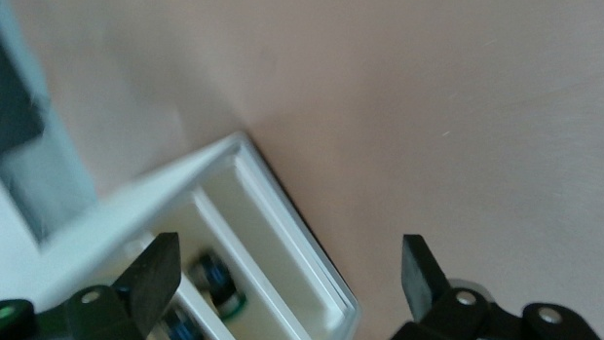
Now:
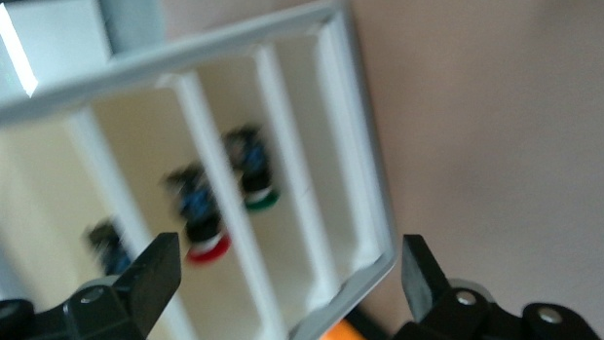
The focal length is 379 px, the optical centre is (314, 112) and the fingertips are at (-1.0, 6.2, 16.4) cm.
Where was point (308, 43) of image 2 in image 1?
[229, 173]
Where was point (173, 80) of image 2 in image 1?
[137, 246]
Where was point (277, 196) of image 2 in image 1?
[245, 298]
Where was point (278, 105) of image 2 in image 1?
[220, 230]
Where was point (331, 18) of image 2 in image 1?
[238, 149]
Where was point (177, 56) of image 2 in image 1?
[135, 228]
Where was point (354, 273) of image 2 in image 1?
[329, 335]
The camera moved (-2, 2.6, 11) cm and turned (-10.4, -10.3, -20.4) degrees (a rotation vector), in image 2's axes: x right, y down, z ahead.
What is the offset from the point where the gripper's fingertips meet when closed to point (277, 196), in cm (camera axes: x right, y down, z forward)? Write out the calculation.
Same point in image 1: (245, 298)
Lens distortion: small
Corrected for the turn = (245, 298) rotated by (10.4, 10.3, 20.4) degrees = (271, 196)
Disparity in x = 271 - 277 = -6 px, too small to triangulate
Estimated depth ≈ 36.7 cm
Right of the camera = (x - centre x) · depth / focal length = (277 - 314) · 36.7 / 379 = -3.6 cm
Down from the camera = (y - centre y) · depth / focal length = (196 - 112) · 36.7 / 379 = 8.1 cm
From the fingertips = (right, down, depth) - fingertips = (-3.6, 8.1, 36.7) - (-1.0, 6.2, 16.4) = (-2.6, 1.9, 20.3) cm
Between the fingers? no
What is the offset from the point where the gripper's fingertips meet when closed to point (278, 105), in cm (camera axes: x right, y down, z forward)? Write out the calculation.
Same point in image 1: (220, 230)
Lens distortion: small
Corrected for the turn = (220, 230) rotated by (10.4, 10.3, 20.4) degrees = (270, 131)
Disparity in y = 131 - 105 = 26 px
Pixels from centre = 131 - 112 = 19 px
Depth = (focal length · move down - pixels from centre · move ahead) / disparity = (379 · 2.6 - 19 · 11) / 26 = (985.4 - 209) / 26 = 776.4 / 26 = 29.9 cm
Right of the camera = (x - centre x) · depth / focal length = (278 - 314) · 29.9 / 379 = -2.8 cm
Down from the camera = (y - centre y) · depth / focal length = (105 - 112) · 29.9 / 379 = -0.6 cm
From the fingertips = (right, down, depth) - fingertips = (-2.8, -0.6, 29.9) - (-1.0, 6.2, 16.4) = (-1.8, -6.8, 13.5) cm
Between the fingers? no
